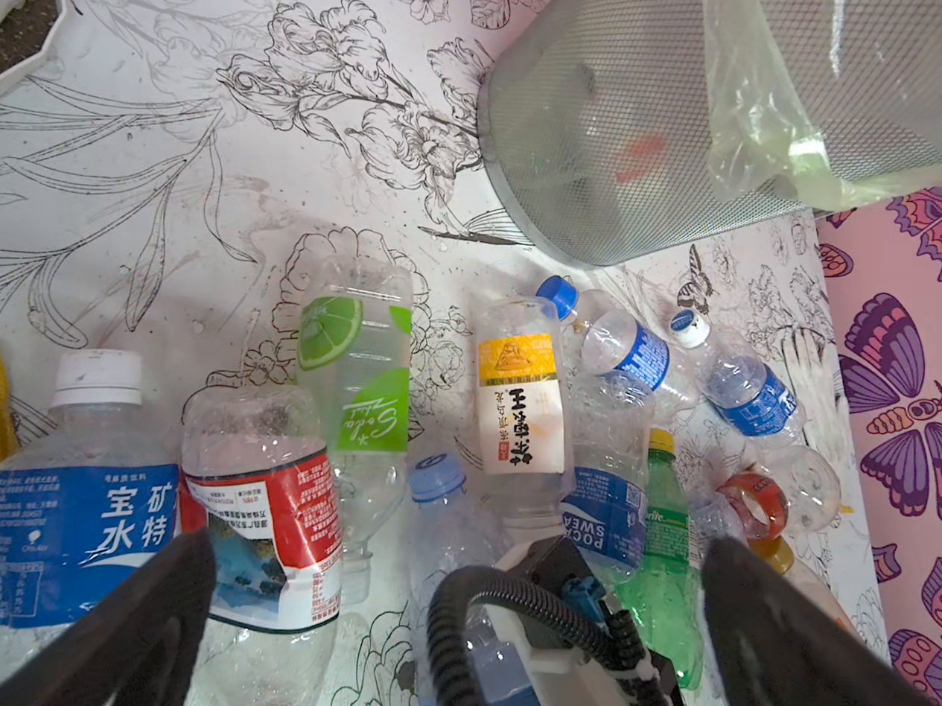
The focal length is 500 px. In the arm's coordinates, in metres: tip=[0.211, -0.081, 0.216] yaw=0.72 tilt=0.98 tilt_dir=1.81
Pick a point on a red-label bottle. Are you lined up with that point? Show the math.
Red-label bottle: pixel (263, 508)
Going straight down, the gripper lands at: (266, 522)
Error right in the image ≈ -0.002 m
Error up in the image ≈ 0.004 m
Image right, in the arm's axes = (cos(yaw), sin(yaw)) = (cos(0.72), sin(0.72)) = (0.752, 0.659)
Image up, in the arm's axes = (-sin(yaw), cos(yaw)) = (-0.659, 0.752)
Move = error right × image right + error up × image up = -0.002 × (0.752, 0.659) + 0.004 × (-0.659, 0.752) = (-0.004, 0.002) m
Target = tip + move = (0.211, -0.081) + (-0.004, 0.002) = (0.207, -0.079) m
Length of the move = √((-0.004)² + 0.002²) = 0.004 m
Lined up (within 0.02 m)? 0.004 < 0.02, so yes
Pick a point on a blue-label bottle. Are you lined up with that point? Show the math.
Blue-label bottle: pixel (78, 499)
Going straight down, the gripper lands at: (266, 522)
Error right in the image ≈ -0.063 m
Error up in the image ≈ 0.009 m
Image right, in the arm's axes = (cos(yaw), sin(yaw)) = (cos(0.72), sin(0.72)) = (0.752, 0.659)
Image up, in the arm's axes = (-sin(yaw), cos(yaw)) = (-0.659, 0.752)
Move = error right × image right + error up × image up = -0.063 × (0.752, 0.659) + 0.009 × (-0.659, 0.752) = (-0.053, -0.035) m
Target = tip + move = (0.211, -0.081) + (-0.053, -0.035) = (0.158, -0.116) m
Length of the move = √((-0.053)² + (-0.035)²) = 0.064 m
Lined up (within 0.02 m)? 0.064 ≥ 0.02, so no
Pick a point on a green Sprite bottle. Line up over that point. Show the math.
Green Sprite bottle: pixel (663, 561)
Going straight down, the gripper lands at: (266, 522)
Error right in the image ≈ 0.282 m
Error up in the image ≈ -0.035 m
Image right, in the arm's axes = (cos(yaw), sin(yaw)) = (cos(0.72), sin(0.72)) = (0.752, 0.659)
Image up, in the arm's axes = (-sin(yaw), cos(yaw)) = (-0.659, 0.752)
Move = error right × image right + error up × image up = 0.282 × (0.752, 0.659) + (-0.035) × (-0.659, 0.752) = (0.235, 0.160) m
Target = tip + move = (0.211, -0.081) + (0.235, 0.160) = (0.446, 0.079) m
Length of the move = √(0.235² + 0.160²) = 0.284 m
Lined up before moving (within 0.02 m)? 0.284 ≥ 0.02, so no
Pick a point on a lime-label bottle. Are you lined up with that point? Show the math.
Lime-label bottle: pixel (360, 375)
Going straight down, the gripper lands at: (266, 522)
Error right in the image ≈ 0.043 m
Error up in the image ≈ 0.062 m
Image right, in the arm's axes = (cos(yaw), sin(yaw)) = (cos(0.72), sin(0.72)) = (0.752, 0.659)
Image up, in the arm's axes = (-sin(yaw), cos(yaw)) = (-0.659, 0.752)
Move = error right × image right + error up × image up = 0.043 × (0.752, 0.659) + 0.062 × (-0.659, 0.752) = (-0.009, 0.075) m
Target = tip + move = (0.211, -0.081) + (-0.009, 0.075) = (0.202, -0.006) m
Length of the move = √((-0.009)² + 0.075²) = 0.076 m
Lined up (within 0.02 m)? 0.076 ≥ 0.02, so no
